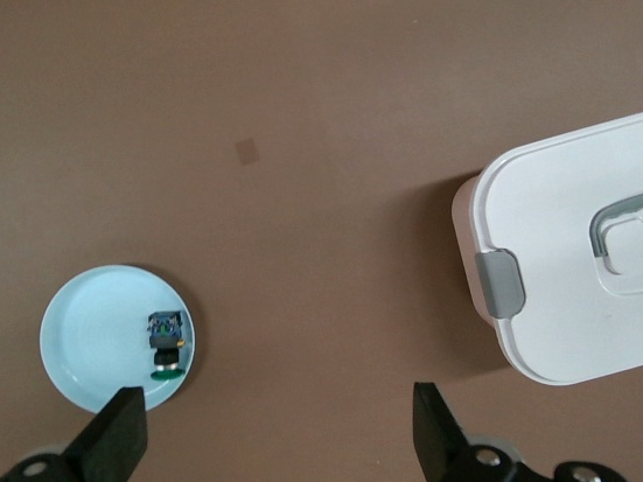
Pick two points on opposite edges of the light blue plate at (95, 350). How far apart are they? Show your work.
Physical size ≈ 18.4 cm
Edge pixels: (39, 341), (193, 334)
Size in pixels = sqrt((193 - 39)^2 + (341 - 334)^2) = 154 px
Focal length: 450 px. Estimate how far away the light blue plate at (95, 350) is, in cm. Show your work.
Distance = focal length * physical size / size in pixels = 450 * 18.4 / 154 = 53.8 cm
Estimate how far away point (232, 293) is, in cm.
56.7
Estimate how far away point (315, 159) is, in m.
0.565
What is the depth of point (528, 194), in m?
0.425
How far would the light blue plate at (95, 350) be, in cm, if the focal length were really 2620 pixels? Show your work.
Distance = focal length * physical size / size in pixels = 2620 * 18.4 / 154 = 313.0 cm
